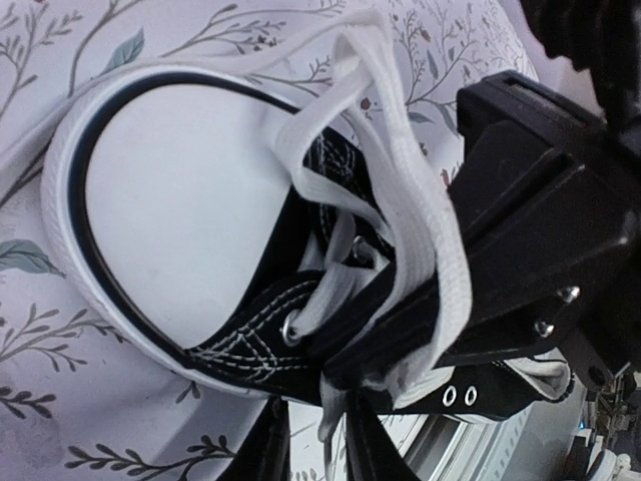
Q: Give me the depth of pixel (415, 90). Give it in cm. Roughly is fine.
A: Somewhere near 19cm.
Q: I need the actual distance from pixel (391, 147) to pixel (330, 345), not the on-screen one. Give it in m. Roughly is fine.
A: Close to 0.05m.
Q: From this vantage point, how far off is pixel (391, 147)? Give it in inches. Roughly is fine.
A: I'd say 3in.
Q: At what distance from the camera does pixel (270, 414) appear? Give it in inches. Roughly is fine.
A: The depth is 3in.
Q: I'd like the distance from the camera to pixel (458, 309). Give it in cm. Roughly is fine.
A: 6cm from the camera.
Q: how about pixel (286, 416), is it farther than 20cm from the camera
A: No.
